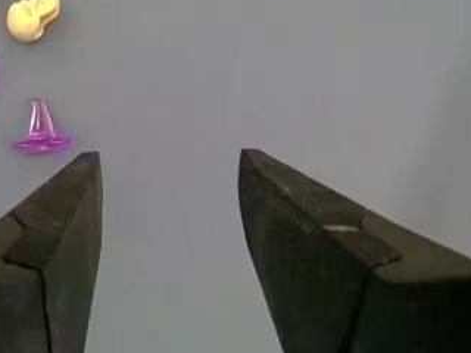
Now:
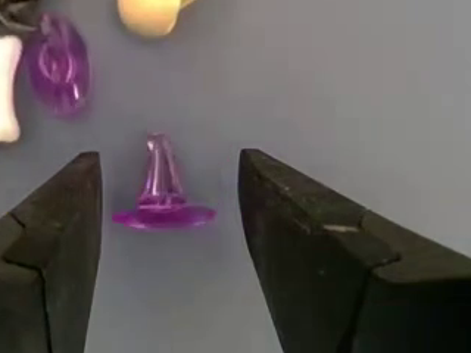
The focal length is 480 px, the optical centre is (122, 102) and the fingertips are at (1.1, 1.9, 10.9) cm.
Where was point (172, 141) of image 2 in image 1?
[47, 102]
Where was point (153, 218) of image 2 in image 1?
[34, 144]
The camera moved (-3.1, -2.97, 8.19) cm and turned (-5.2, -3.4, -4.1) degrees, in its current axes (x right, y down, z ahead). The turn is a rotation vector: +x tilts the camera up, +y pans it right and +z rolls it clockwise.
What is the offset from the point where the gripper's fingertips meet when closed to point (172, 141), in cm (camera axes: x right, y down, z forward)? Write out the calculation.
Match in image 1: (47, 102)
Lens distortion: small
Without the rotation = (47, 102) rotated by (5.2, 3.4, 4.1) degrees = (77, 54)
Shift in x = 77 − 172 = -95 px
Pixels from centre = 77 − 122 = -45 px
Depth = (focal length × move right − pixels from centre × move ahead) ÷ shift = (480 × (-3.1) − (-45) × 8.19) ÷ (-95) = (-1488 − (-368.55)) ÷ (-95) = -1119.45 ÷ (-95) = 11.8 cm
Right of the camera = (x − centre x) × depth ÷ focal length = (172 − 122) × 11.8 ÷ 480 = 1.2 cm
Down from the camera = (y − centre y) × depth ÷ focal length = (141 − 102) × 11.8 ÷ 480 = 1.0 cm
From the fingertips = (right, down, depth) − fingertips = (1.2, 1.0, 11.8) − (1.1, 1.9, 10.9) = (0.1, -0.9, 0.9) cm
If I closed now, would that point be between the fingertips? maybe
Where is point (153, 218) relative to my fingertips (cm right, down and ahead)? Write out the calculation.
Match in image 1: (34, 144)
Lens distortion: small
Without the rotation = (34, 144) rotated by (5.2, 3.4, 4.1) degrees = (62, 95)
Shift in y = 95 − 218 = -123 px
Pixels from centre = 95 − 102 = -7 px
Depth = (focal length × move down − pixels from centre × move ahead) ÷ shift = (480 × (-2.97) − (-7) × 8.19) ÷ (-123) = (-1425.6 − (-57.33)) ÷ (-123) = -1368.27 ÷ (-123) = 11.1 cm
Right of the camera = (x − centre x) × depth ÷ focal length = (153 − 122) × 11.1 ÷ 480 = 0.7 cm
Down from the camera = (y − centre y) × depth ÷ focal length = (218 − 102) × 11.1 ÷ 480 = 2.7 cm
From the fingertips = (right, down, depth) − fingertips = (0.7, 2.7, 11.1) − (1.1, 1.9, 10.9) = (-0.4, 0.8, 0.2) cm
If I closed now, would that point be between the fingertips? yes
